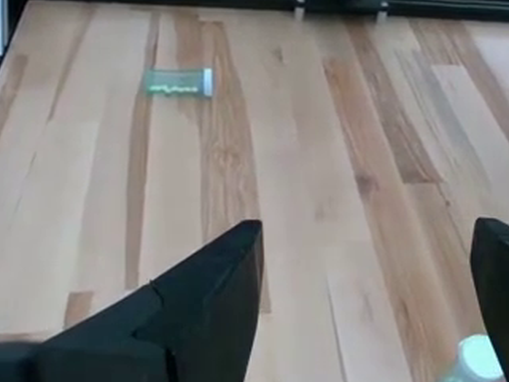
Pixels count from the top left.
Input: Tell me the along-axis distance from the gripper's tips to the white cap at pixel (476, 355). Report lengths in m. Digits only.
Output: 0.137
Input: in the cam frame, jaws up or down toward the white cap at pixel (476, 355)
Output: down
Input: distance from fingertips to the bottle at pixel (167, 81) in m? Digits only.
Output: 0.438
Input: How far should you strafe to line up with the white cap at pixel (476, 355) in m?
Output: right by 0.077
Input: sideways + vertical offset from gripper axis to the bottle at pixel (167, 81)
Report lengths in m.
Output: left by 0.164 and down by 0.057
